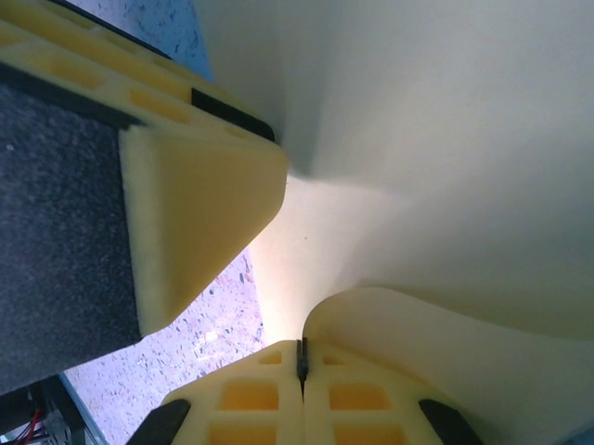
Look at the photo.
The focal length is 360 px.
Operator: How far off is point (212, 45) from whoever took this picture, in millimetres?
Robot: Close to 102 millimetres.
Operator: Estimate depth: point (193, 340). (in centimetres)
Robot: Close to 14.0 centimetres.
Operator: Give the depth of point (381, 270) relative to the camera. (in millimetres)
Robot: Around 79 millimetres.
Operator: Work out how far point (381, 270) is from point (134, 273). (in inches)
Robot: 2.0 inches
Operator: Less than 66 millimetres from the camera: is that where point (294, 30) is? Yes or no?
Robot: No.
